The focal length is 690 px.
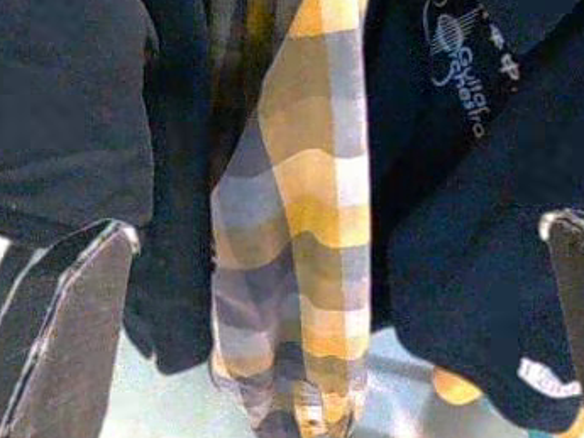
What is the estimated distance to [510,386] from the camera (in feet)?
1.271

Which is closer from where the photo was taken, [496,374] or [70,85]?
[70,85]

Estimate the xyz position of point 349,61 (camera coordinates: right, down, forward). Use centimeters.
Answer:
(2.0, -5.6, 24.0)

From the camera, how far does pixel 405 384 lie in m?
0.898

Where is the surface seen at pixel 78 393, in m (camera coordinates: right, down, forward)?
(-0.027, 0.022, 0.088)

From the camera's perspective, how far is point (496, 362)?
0.381m

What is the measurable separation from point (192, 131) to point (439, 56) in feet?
0.406

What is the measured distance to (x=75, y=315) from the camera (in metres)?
0.087

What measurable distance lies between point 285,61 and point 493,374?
230 mm

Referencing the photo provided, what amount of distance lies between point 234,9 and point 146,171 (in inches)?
3.19

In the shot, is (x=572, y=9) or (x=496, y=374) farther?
(x=496, y=374)

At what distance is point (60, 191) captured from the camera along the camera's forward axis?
296 mm

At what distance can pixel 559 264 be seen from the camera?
0.111 m

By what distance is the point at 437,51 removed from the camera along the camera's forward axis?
0.327 m

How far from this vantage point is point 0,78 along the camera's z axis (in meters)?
0.265

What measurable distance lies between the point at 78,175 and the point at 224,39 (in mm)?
87

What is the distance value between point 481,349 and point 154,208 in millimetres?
192

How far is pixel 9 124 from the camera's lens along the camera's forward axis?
0.909ft

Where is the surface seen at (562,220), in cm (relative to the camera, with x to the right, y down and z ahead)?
(4.4, 0.0, 11.2)
